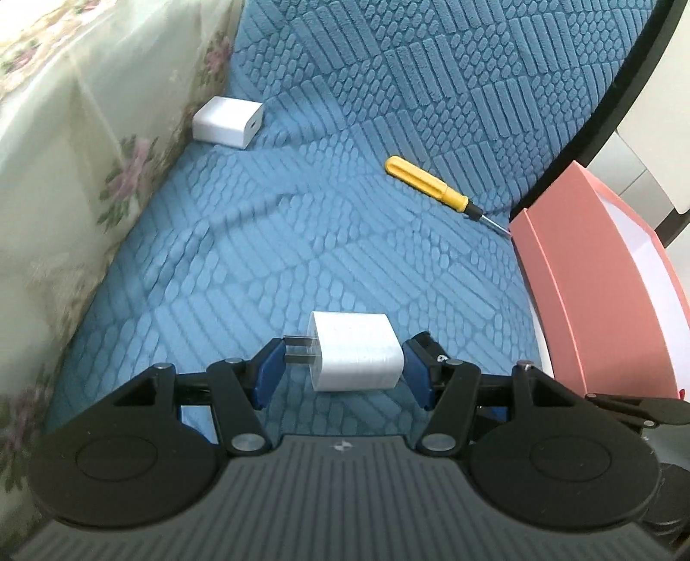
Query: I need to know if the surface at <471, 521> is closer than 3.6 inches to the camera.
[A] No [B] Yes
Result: [B]
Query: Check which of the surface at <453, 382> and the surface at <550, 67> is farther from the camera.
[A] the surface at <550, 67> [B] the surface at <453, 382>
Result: [A]
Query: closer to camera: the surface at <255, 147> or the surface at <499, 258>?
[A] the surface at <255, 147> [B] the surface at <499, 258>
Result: [A]
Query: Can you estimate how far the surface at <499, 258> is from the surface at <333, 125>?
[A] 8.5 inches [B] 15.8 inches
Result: [A]
